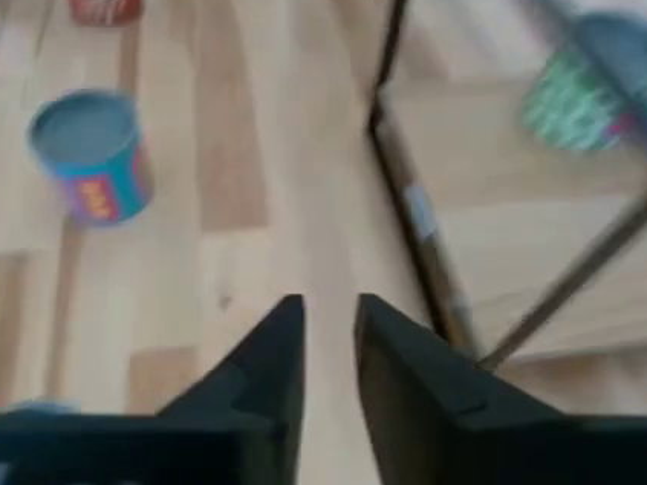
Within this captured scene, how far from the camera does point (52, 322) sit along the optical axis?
0.28 meters

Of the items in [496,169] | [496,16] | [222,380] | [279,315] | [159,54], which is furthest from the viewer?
[496,16]

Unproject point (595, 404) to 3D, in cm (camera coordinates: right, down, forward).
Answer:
(14.3, 8.6, 27.1)

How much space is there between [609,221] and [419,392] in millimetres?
272

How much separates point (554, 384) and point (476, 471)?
251mm

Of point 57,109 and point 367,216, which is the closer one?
point 57,109

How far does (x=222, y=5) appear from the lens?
19.50 inches

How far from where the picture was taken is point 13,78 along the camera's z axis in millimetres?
409

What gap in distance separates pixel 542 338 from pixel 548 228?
72mm

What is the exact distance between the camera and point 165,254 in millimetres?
312

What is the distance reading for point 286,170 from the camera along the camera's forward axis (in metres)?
0.36

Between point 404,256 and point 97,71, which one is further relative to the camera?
point 97,71

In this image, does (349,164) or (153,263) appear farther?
(349,164)

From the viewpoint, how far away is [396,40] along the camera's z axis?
31.6 cm

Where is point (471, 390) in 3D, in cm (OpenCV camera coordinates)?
(1.9, 1.9, 6.7)

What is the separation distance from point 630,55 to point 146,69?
1.200 feet

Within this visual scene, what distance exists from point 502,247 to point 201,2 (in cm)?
40.3

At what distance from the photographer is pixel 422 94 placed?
356mm

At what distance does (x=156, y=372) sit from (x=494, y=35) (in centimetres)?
43.2

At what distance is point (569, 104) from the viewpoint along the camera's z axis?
298 millimetres

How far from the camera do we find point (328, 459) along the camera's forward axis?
0.25 meters

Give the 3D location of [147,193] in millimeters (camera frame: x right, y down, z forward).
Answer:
(-120, -33, 330)

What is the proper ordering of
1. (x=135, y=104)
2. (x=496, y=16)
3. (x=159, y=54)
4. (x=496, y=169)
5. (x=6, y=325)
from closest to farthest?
(x=6, y=325) < (x=496, y=169) < (x=135, y=104) < (x=159, y=54) < (x=496, y=16)
